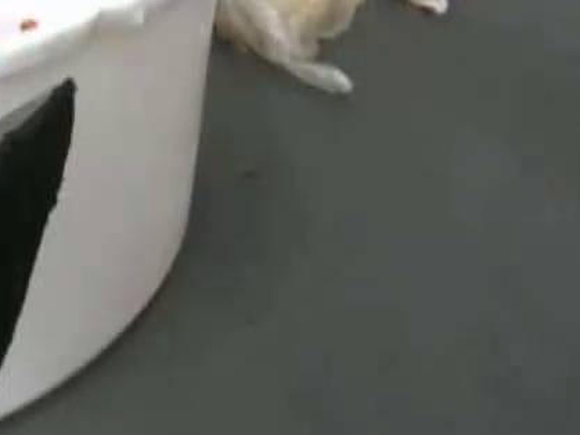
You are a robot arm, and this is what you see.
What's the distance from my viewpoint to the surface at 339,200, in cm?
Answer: 27.7 cm.
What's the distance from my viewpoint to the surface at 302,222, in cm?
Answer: 26.6 cm.
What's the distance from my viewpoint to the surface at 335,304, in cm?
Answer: 23.5 cm.
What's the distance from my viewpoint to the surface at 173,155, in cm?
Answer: 20.5 cm.
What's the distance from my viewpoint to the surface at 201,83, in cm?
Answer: 22.0 cm.
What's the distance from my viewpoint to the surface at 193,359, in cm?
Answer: 21.4 cm.
